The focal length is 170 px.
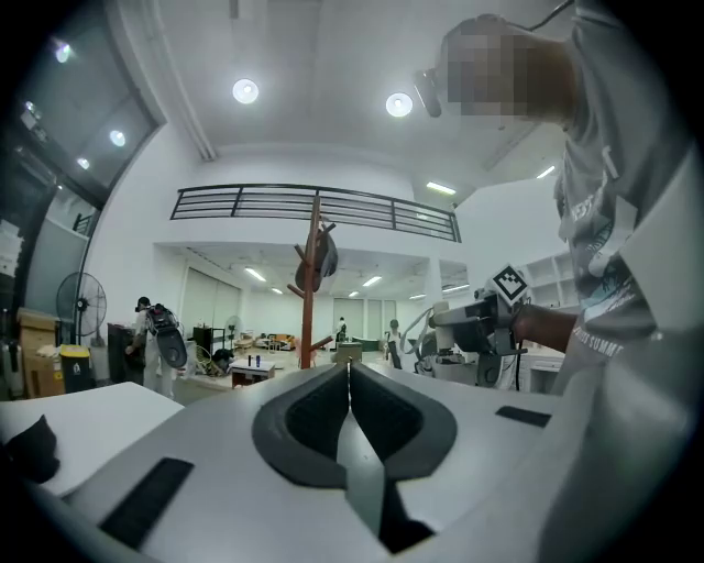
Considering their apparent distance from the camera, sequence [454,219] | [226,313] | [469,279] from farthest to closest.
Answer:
[226,313], [454,219], [469,279]

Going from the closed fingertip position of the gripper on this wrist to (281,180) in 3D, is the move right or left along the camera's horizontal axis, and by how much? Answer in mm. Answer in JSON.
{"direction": "left", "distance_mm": 1376}

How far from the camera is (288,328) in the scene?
6724mm

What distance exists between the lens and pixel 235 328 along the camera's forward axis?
15.542 feet

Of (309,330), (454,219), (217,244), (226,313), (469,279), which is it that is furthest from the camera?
(226,313)

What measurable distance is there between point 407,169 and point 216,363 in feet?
21.341

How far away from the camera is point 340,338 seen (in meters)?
6.871

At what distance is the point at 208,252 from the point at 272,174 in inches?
91.81

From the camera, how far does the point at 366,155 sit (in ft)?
11.008

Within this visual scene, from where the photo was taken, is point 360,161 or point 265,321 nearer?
point 360,161

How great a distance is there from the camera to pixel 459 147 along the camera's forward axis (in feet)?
10.222

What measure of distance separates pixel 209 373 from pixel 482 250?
20.304 feet

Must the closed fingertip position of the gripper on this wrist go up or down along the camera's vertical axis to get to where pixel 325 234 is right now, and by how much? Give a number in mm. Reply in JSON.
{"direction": "up", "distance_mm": 225}

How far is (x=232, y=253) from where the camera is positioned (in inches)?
128.15

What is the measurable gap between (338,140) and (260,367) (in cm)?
456.8

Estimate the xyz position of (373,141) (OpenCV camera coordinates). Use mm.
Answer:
(534, -3186, 3075)

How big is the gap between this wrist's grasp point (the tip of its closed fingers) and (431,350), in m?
2.351

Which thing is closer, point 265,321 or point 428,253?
point 428,253

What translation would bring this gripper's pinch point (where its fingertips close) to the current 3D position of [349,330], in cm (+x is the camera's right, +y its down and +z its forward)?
(-3.2, 206.1, 695.8)

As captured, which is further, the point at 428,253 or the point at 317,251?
the point at 428,253

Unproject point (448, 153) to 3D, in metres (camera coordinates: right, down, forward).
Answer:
(2.548, -3.340, 3.292)

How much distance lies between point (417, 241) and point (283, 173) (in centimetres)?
300.1

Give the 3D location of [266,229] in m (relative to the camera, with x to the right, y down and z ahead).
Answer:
(-1.317, -0.840, 2.417)

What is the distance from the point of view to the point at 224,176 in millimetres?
2681

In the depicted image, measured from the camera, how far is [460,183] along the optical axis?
415.6 centimetres

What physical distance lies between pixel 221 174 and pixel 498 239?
5578 mm

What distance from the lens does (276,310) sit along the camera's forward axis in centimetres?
674.5
